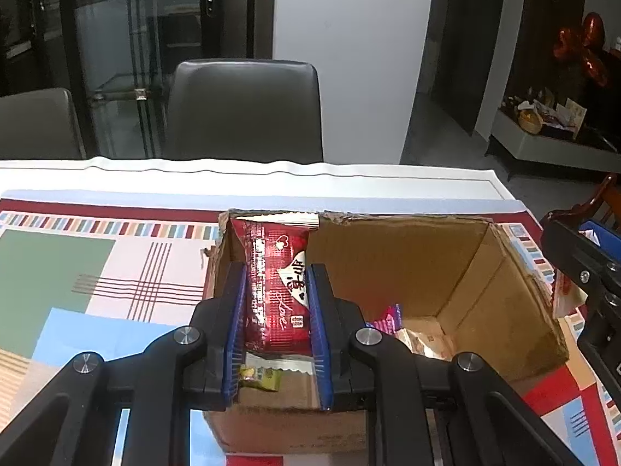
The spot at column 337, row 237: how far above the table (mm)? Its height is 129 mm.
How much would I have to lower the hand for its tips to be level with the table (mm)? The tips are 201 mm up.
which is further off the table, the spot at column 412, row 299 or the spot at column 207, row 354 The spot at column 207, row 354 is higher.
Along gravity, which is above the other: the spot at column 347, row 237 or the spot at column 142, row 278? The spot at column 347, row 237 is higher.
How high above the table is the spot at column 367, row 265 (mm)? Its height is 98 mm.
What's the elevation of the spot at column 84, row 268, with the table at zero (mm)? Its height is 0 mm.
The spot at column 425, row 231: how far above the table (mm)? Its height is 137 mm.
